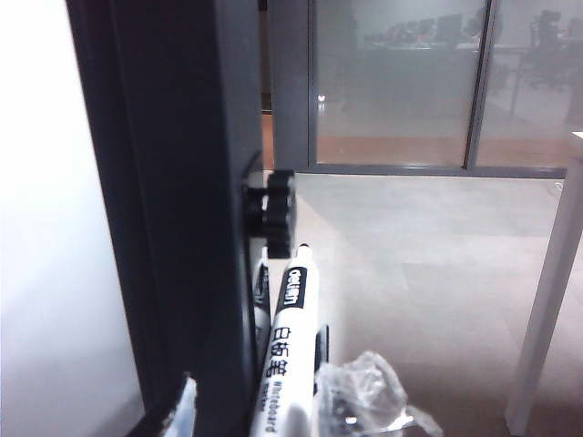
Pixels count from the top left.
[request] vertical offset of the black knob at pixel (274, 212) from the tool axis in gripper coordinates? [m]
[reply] 0.034 up
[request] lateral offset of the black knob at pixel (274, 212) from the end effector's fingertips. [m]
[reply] 0.004 to the right
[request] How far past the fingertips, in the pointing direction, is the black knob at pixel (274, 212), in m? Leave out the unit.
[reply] 0.017
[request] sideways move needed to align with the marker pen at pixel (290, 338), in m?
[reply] 0.007 to the right
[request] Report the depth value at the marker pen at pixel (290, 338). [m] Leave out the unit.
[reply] 0.120
